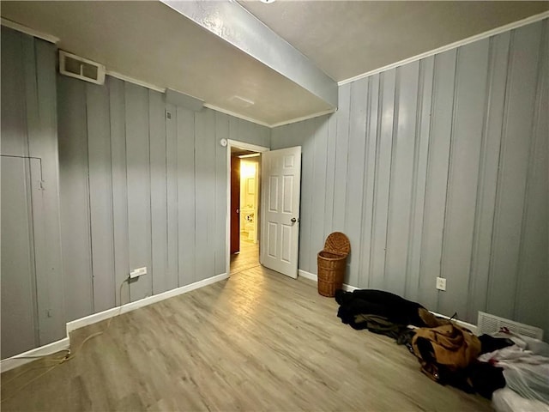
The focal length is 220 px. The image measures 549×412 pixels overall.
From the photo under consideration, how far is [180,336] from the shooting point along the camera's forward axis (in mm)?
2010

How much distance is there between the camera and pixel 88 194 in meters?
2.10

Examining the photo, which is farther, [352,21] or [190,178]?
[190,178]

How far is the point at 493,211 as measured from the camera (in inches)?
76.6

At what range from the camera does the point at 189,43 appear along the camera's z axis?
169cm

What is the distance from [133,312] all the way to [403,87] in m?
3.76

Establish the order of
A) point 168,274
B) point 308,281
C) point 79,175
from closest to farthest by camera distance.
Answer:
1. point 79,175
2. point 168,274
3. point 308,281

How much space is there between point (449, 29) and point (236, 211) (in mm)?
3864

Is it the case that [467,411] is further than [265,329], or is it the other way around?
[265,329]

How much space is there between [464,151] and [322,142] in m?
1.56

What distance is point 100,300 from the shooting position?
87.0 inches

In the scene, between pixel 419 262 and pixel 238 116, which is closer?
pixel 419 262

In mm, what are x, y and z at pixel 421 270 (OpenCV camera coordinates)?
(1541, 678, 2334)

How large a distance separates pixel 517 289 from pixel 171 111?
3.77 metres

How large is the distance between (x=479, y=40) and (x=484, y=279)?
6.93ft

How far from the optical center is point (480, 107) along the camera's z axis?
6.51 feet

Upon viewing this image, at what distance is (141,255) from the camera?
2.46 metres

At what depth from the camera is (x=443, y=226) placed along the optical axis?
7.21ft

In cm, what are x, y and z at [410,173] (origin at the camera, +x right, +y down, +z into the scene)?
(146, -34, 239)

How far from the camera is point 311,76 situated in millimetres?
2434

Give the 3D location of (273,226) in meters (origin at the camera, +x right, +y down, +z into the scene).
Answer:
(-0.02, 0.33, 3.70)

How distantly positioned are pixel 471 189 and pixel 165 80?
315cm

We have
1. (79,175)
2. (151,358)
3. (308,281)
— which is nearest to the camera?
(151,358)
